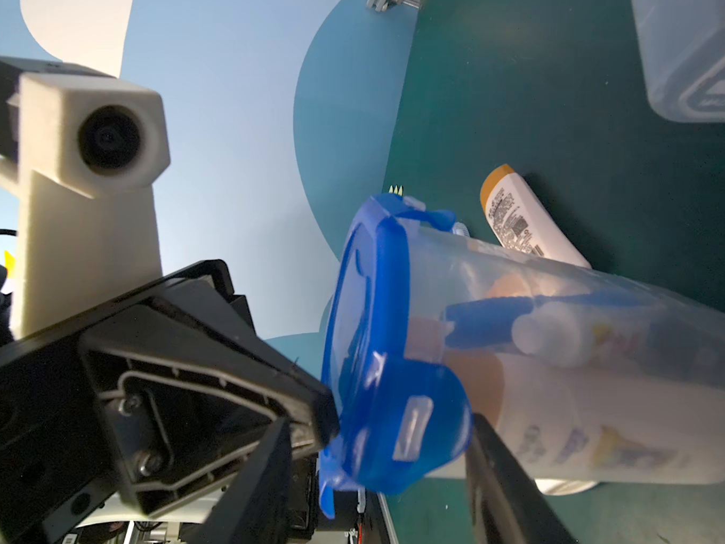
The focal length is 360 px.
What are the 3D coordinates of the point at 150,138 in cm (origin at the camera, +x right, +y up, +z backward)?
(-7.2, 4.3, -12.0)

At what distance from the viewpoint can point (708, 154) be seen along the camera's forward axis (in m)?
0.150

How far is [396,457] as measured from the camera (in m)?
0.093

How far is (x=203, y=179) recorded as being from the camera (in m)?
0.680

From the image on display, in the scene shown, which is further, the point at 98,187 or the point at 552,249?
the point at 552,249

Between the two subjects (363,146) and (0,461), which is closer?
(0,461)

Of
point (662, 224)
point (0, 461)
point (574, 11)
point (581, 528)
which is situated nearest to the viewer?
point (0, 461)

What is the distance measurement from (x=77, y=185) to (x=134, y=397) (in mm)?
65

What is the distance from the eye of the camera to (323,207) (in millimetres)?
728

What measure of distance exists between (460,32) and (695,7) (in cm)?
39.0

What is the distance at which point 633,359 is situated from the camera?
0.115m

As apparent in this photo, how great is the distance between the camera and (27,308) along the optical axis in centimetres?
12.0

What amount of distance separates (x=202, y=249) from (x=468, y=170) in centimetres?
55.1

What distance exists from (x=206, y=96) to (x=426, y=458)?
0.724 m

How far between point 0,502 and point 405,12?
80.5cm

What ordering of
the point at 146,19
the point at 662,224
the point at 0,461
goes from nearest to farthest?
the point at 0,461 < the point at 662,224 < the point at 146,19

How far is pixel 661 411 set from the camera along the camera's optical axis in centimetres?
11.7

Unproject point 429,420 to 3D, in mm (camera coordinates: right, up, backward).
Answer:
(17, -33, -92)

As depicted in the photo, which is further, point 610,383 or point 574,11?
point 574,11

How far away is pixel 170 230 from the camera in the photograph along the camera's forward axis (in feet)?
2.263

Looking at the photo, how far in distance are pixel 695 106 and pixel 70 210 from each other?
0.219 m

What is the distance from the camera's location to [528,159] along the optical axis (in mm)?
267

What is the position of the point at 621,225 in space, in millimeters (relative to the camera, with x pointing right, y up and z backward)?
(139, 24, -188)
